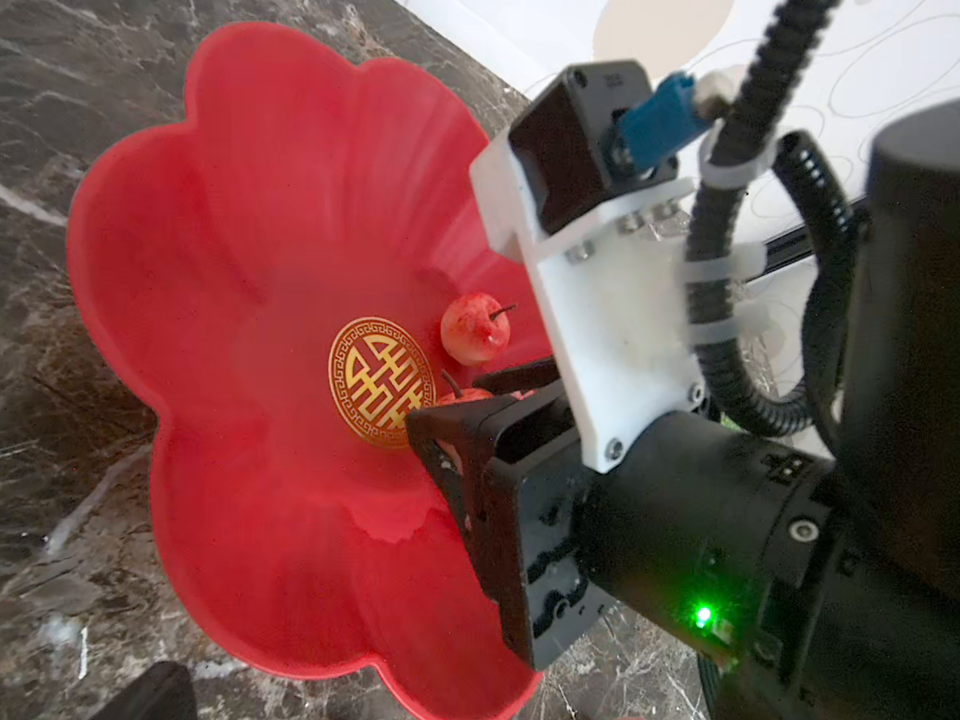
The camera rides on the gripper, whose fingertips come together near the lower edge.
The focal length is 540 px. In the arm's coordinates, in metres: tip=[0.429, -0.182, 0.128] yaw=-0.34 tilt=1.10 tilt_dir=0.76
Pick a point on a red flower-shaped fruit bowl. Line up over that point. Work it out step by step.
Red flower-shaped fruit bowl: pixel (280, 239)
Spot straight below the gripper: (288, 682)
Offset right in the image ≈ -0.006 m
Offset up in the image ≈ 0.154 m
Image right, in the arm's axes = (cos(yaw), sin(yaw)) = (cos(-0.34), sin(-0.34)) = (0.943, -0.333)
Image up, in the arm's axes = (-sin(yaw), cos(yaw)) = (0.333, 0.943)
Move = offset right × image right + offset up × image up = -0.006 × (0.943, -0.333) + 0.154 × (0.333, 0.943) = (0.046, 0.147) m
New position = tip + move = (0.429, -0.182) + (0.046, 0.147) = (0.475, -0.035) m
Distance to move = √(0.046² + 0.147²) = 0.154 m
Lined up before moving (within 0.02 m)? 0.154 ≥ 0.02, so no
